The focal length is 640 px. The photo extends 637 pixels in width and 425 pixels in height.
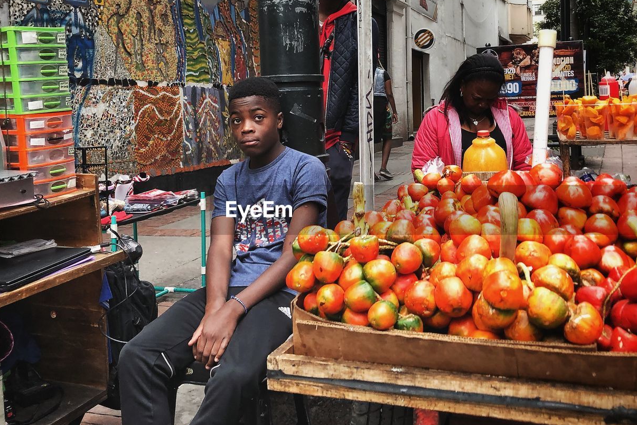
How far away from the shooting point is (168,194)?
430cm

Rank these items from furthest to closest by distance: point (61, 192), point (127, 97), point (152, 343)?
point (127, 97) > point (61, 192) > point (152, 343)

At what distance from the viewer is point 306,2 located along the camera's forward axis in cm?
302

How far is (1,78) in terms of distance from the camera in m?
2.87

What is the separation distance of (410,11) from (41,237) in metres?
17.4

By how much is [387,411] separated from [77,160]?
602cm

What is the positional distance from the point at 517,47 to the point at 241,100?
8.99 meters

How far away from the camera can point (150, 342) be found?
252 centimetres

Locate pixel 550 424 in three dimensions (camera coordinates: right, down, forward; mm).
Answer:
(577, 529, 1596)

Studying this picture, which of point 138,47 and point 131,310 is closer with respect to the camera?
point 131,310

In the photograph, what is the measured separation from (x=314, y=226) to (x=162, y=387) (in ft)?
3.08

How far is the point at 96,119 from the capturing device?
741 cm

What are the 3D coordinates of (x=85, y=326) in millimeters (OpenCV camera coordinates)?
(-1206, 587, 3282)

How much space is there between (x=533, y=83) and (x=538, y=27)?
2939 centimetres

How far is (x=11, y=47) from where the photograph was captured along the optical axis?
287 centimetres

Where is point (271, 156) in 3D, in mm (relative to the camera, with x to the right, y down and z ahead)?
(-219, -265, 2979)

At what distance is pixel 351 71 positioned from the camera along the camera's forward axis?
405 centimetres

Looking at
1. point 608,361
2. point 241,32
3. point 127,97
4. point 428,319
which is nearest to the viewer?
point 608,361

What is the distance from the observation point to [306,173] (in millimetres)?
2878

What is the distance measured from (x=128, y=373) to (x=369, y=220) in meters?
1.11

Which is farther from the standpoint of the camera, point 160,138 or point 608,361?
point 160,138

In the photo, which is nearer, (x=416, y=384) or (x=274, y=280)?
(x=416, y=384)

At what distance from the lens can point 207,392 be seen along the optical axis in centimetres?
229
